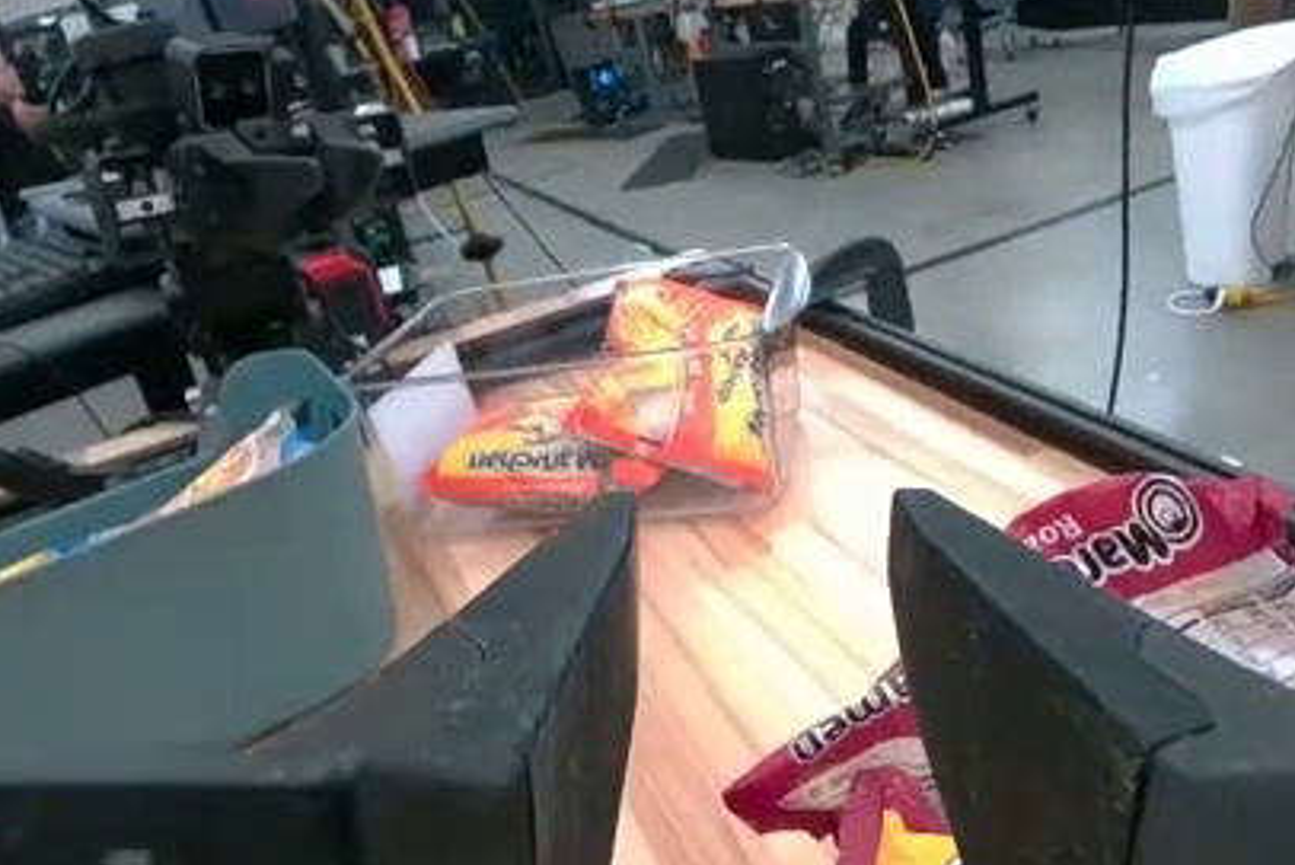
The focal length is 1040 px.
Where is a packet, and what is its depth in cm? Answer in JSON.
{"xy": [518, 467], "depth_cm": 56.2}
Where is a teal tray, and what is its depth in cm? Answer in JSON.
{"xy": [186, 633], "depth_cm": 40.5}
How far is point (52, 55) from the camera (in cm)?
58.7
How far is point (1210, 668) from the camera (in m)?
0.068
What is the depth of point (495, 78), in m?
5.123
